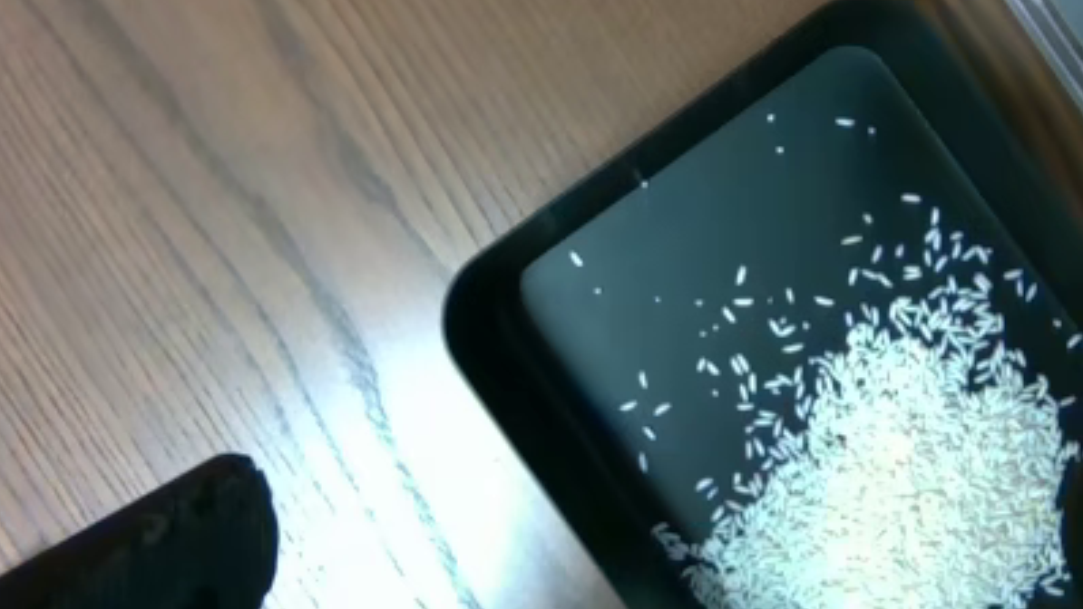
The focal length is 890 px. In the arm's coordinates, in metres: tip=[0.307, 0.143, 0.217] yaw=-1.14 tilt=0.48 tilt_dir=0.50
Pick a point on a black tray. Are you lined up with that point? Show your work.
Black tray: at (741, 188)
Spot straight below the gripper: (677, 296)
Error right in the picture ≈ 0.023 m
Error up in the picture ≈ 0.039 m
Picture right, in the arm's axes = (cos(yaw), sin(yaw)) = (cos(-1.14), sin(-1.14)) = (0.418, -0.909)
Picture up, in the arm's axes = (-sin(yaw), cos(yaw)) = (0.909, 0.418)
Move = error right * picture right + error up * picture up = 0.023 * (0.418, -0.909) + 0.039 * (0.909, 0.418) = (0.045, -0.005) m
New position = tip + move = (0.307, 0.143) + (0.045, -0.005) = (0.352, 0.138) m
Length of the move = sqrt(0.045^2 + (-0.005)^2) = 0.045 m
Lined up (within 0.02 m)? 0.045 >= 0.02, so no
